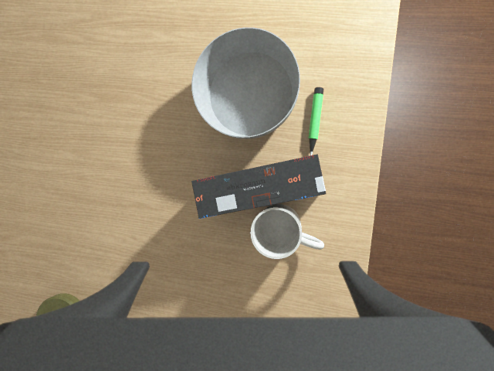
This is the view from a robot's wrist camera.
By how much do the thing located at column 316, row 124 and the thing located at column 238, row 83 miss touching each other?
0.030 m
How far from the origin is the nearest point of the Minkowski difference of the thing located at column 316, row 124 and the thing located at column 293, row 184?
0.005 m
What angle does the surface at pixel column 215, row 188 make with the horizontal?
0 deg
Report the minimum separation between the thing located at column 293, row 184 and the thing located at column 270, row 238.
0.004 m
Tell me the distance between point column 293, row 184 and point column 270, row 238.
0.129 m
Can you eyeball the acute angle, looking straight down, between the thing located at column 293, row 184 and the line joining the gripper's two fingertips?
11 deg
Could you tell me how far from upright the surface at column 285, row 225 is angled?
90 deg
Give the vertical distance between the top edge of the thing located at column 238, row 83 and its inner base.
0.060 m
